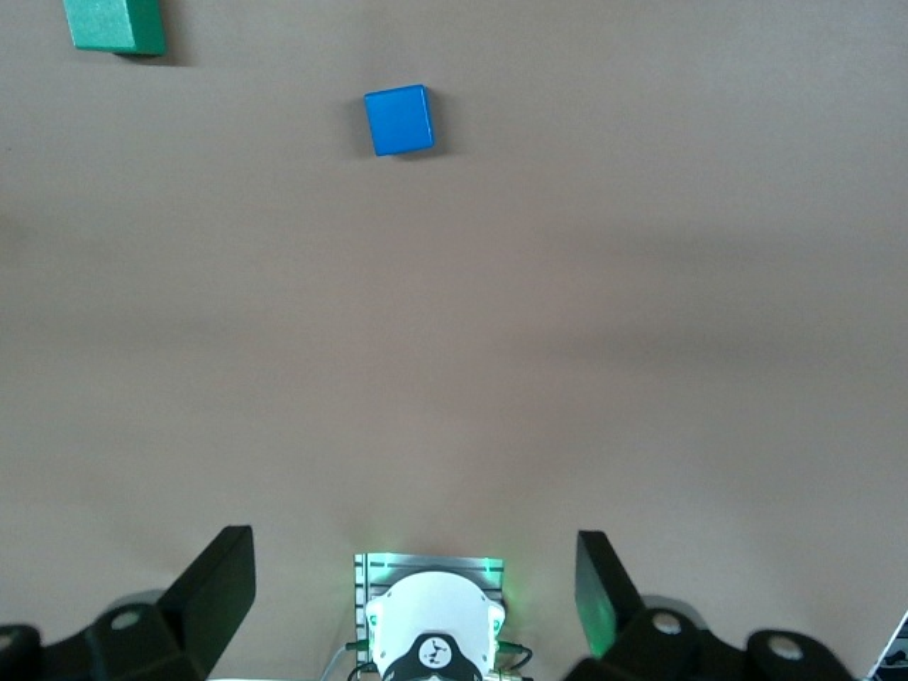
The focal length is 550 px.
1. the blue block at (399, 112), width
Maybe 5.1 cm.
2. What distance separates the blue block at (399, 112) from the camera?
Its depth is about 45.3 cm.
